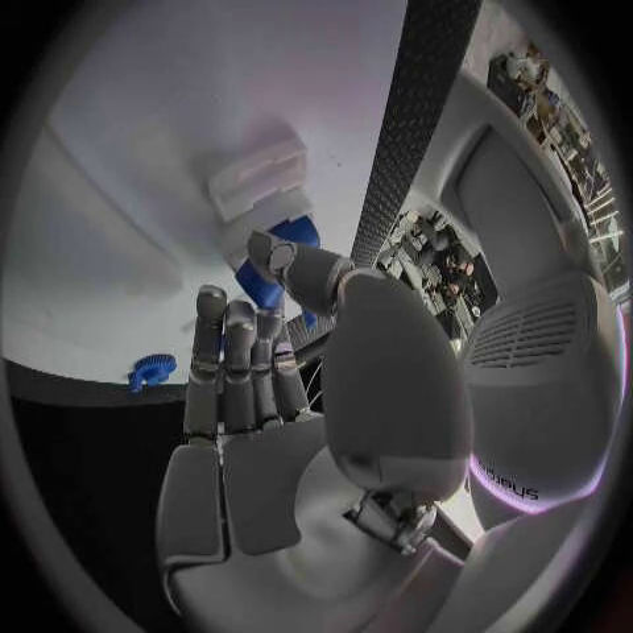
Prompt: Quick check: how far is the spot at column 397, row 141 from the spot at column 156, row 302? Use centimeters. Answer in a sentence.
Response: The 3D distance between the spot at column 397, row 141 and the spot at column 156, row 302 comes to 24.3 centimeters.

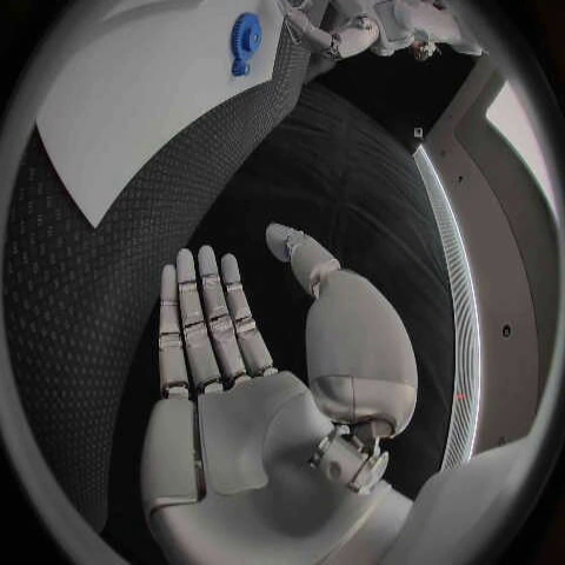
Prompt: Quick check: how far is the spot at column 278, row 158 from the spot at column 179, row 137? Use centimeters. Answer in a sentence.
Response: The 3D distance between the spot at column 278, row 158 and the spot at column 179, row 137 comes to 27.9 centimeters.

